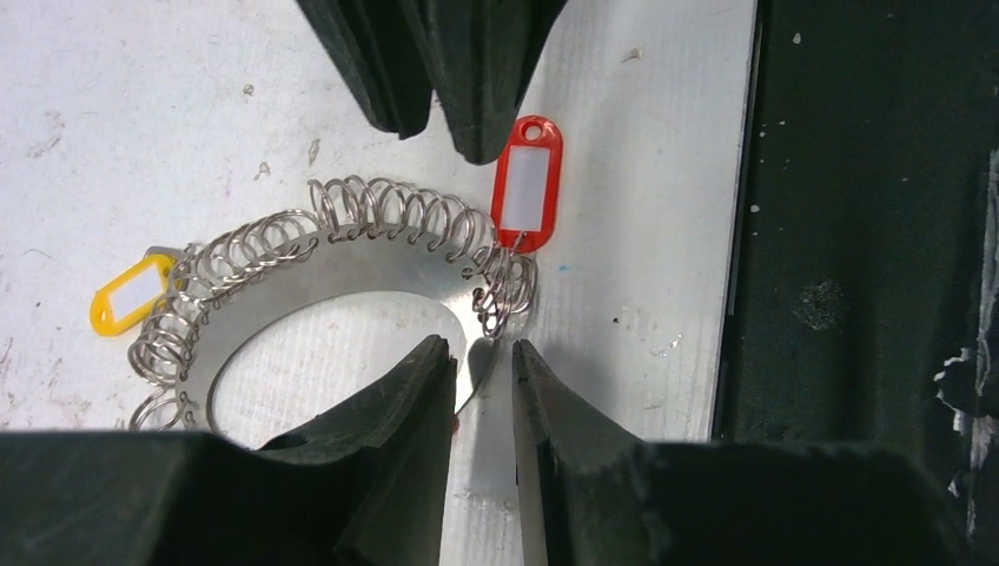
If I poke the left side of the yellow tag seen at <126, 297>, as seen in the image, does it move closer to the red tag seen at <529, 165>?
yes
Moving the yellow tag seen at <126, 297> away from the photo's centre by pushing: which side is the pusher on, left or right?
right
